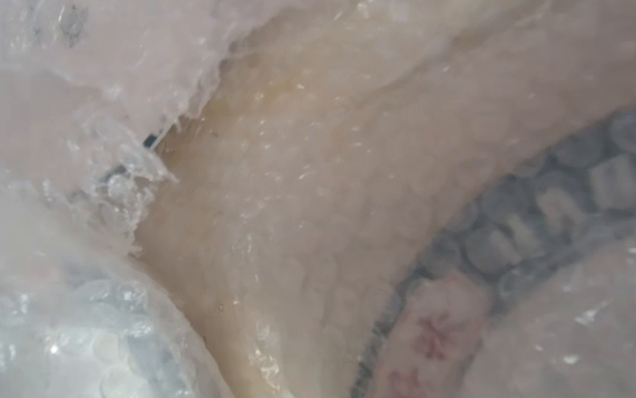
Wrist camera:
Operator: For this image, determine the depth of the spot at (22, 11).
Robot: approx. 179 mm
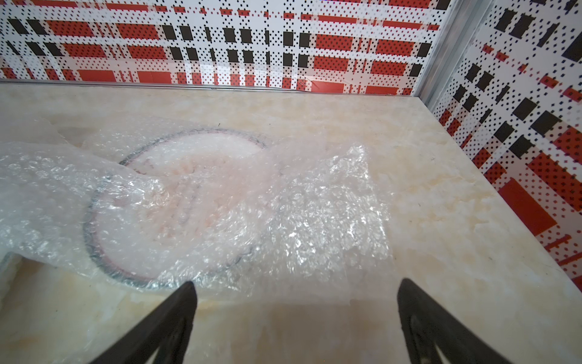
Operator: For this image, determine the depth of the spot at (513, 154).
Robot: approx. 289 mm
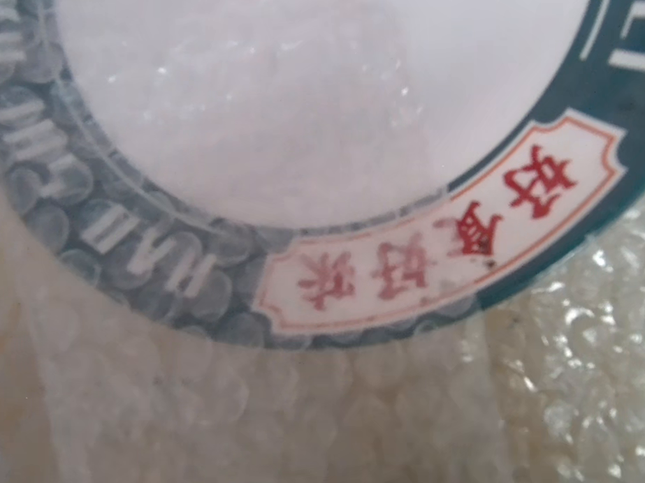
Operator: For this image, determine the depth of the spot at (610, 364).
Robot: approx. 92 mm
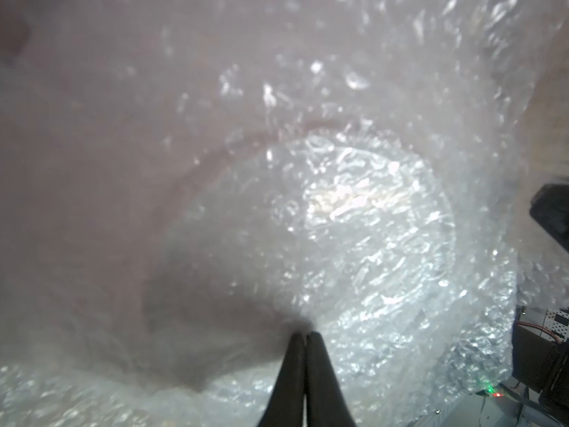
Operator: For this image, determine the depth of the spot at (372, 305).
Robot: approx. 106 mm
